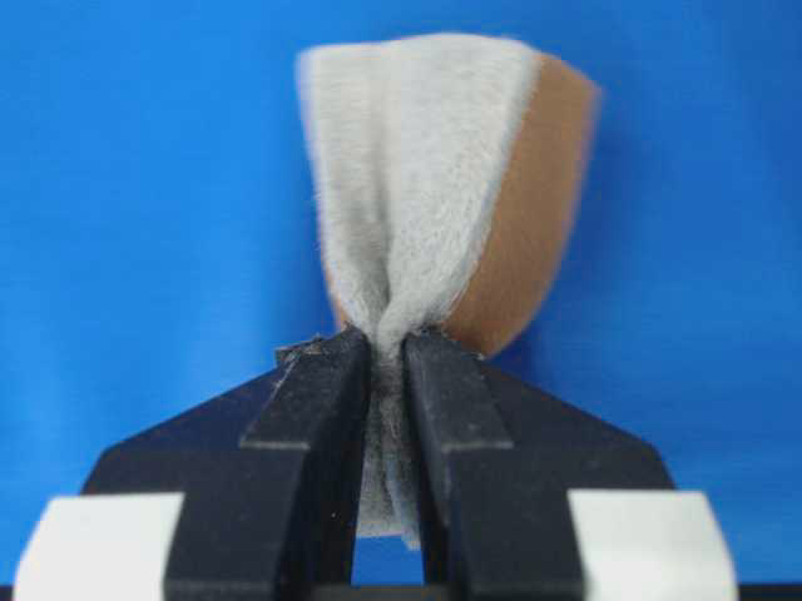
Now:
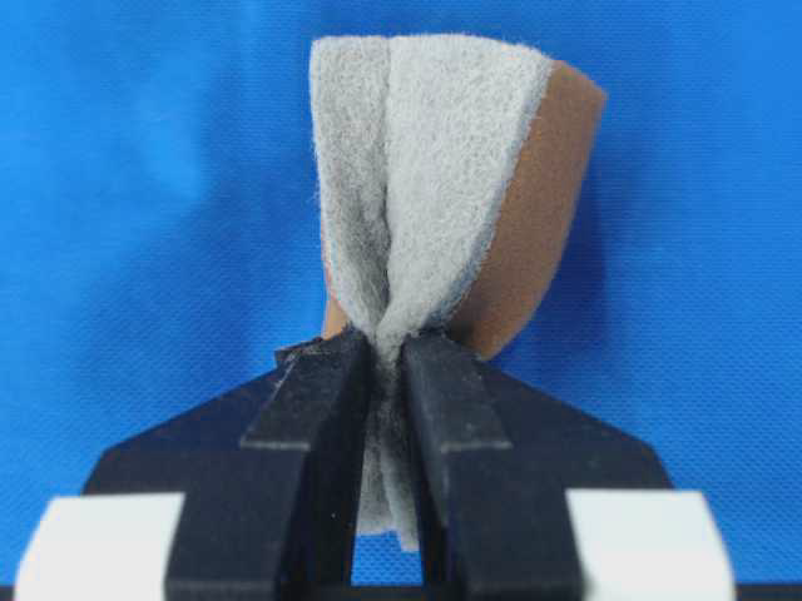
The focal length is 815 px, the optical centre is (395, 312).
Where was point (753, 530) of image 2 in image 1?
hidden
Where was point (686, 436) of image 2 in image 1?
[80, 441]
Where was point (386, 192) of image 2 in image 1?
moved
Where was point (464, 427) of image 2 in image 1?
on the gripper
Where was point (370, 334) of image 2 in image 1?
moved
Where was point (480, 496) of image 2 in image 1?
on the gripper
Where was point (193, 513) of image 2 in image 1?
on the gripper
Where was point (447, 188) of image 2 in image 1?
moved
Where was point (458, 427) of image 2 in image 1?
on the gripper
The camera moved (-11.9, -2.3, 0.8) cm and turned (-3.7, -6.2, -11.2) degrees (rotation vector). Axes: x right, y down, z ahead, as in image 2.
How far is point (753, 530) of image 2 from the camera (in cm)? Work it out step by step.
In image 1: hidden, so can't triangulate
Depth ≈ 17.8 cm
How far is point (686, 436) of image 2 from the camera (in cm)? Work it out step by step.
In image 1: (80, 441)
Lens distortion: small
With the camera's turn undone = (80, 441) rotated by (3.7, 6.2, 11.2) degrees = (166, 332)
Shift in x = 166 - 686 = -520 px
Pixels from centre = 166 - 395 = -229 px
Depth = (focal length × move right - pixels from centre × move ahead) / shift = (815 × (-11.9) - (-229) × 0.8) / (-520) = (-9698.5 - (-183.2)) / (-520) = -9515.3 / (-520) = 18.3 cm
